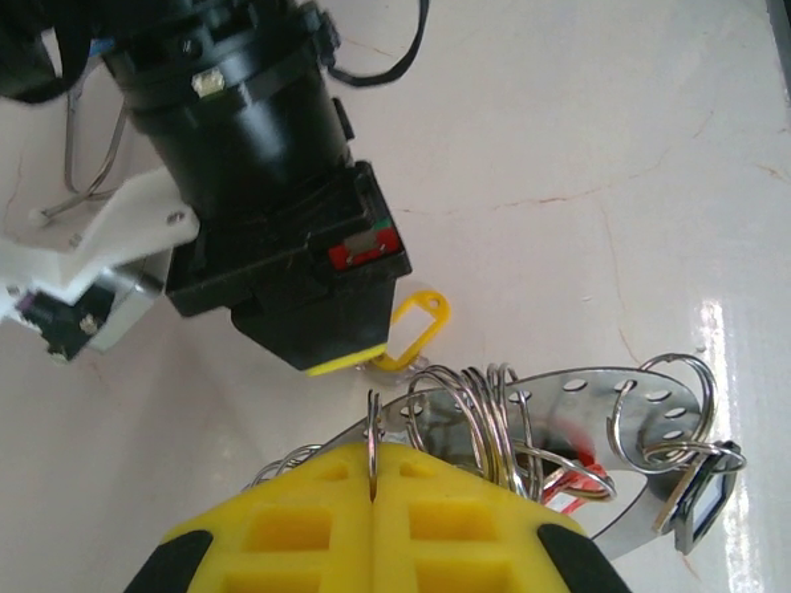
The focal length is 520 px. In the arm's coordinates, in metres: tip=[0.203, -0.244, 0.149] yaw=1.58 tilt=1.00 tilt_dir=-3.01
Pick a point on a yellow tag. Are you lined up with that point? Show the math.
Yellow tag: at (416, 328)
Where the gripper would land, going straight down: (446, 536)
Error right in the picture ≈ -0.006 m
Error up in the picture ≈ 0.091 m
Picture right, in the arm's axes = (cos(yaw), sin(yaw)) = (cos(1.58), sin(1.58)) = (-0.009, 1.000)
Picture up, in the arm's axes = (-sin(yaw), cos(yaw)) = (-1.000, -0.009)
Move = error right × picture right + error up × picture up = -0.006 × (-0.009, 1.000) + 0.091 × (-1.000, -0.009) = (-0.091, -0.007) m
Target = tip + move = (0.203, -0.244) + (-0.091, -0.007) = (0.112, -0.251) m
Distance to move = √((-0.091)² + (-0.007)²) = 0.091 m
Lined up (within 0.02 m)? 0.091 ≥ 0.02, so no
